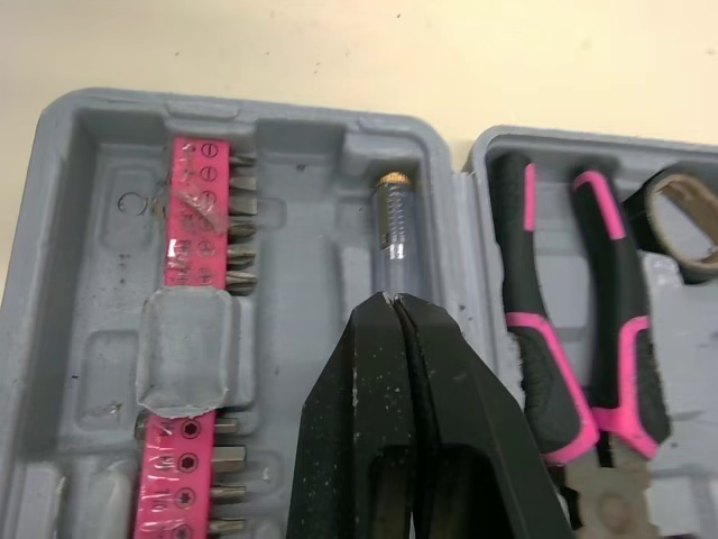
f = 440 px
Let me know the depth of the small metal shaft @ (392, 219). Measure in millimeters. 140 millimeters
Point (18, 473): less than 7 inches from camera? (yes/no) Yes
